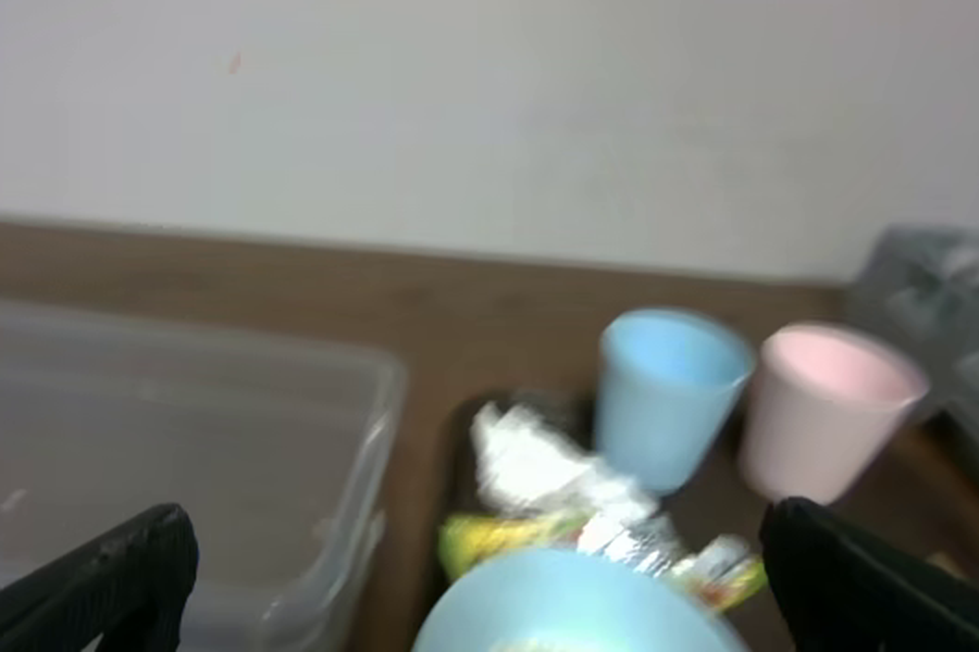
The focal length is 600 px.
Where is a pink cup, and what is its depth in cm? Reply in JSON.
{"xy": [854, 404], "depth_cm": 29.3}
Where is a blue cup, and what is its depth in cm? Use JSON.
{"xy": [676, 367], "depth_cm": 35.5}
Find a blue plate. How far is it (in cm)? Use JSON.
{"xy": [557, 597], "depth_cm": 24.1}
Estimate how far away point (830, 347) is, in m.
0.353
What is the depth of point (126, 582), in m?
0.077
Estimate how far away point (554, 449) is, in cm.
33.1
